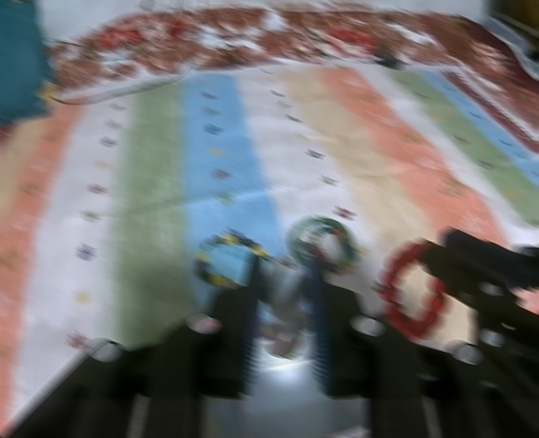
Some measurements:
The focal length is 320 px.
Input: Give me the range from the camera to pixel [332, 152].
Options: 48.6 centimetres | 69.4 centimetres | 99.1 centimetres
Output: 48.6 centimetres
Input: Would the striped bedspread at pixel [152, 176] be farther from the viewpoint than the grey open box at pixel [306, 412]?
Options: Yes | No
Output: Yes
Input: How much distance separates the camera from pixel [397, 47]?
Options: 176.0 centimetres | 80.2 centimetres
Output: 80.2 centimetres
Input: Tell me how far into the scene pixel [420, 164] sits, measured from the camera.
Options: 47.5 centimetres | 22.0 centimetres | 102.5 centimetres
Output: 47.5 centimetres
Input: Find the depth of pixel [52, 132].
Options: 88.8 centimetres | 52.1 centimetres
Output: 52.1 centimetres
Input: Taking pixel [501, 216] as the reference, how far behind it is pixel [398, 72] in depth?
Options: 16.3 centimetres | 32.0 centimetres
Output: 32.0 centimetres
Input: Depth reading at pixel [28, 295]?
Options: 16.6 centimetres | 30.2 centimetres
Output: 30.2 centimetres
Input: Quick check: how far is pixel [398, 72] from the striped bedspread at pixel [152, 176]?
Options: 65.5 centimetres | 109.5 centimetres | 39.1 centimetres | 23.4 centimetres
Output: 65.5 centimetres
